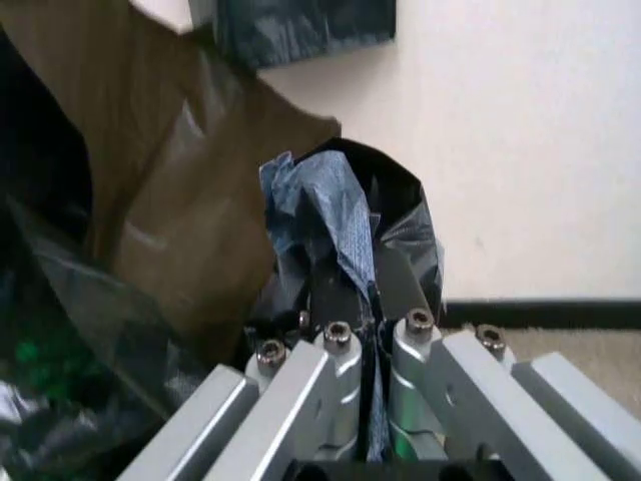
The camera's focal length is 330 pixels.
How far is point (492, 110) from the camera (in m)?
0.443
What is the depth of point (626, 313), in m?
0.522
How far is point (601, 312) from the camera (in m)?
0.528
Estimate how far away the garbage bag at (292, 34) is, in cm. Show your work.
Physical size ≈ 21.8 cm
Edge pixels: (214, 34), (394, 34)
Apparent size = 394 - 214 = 180 px
Depth = focal length × physical size / apparent size = 330 × 21.8 / 180 = 40.0 cm
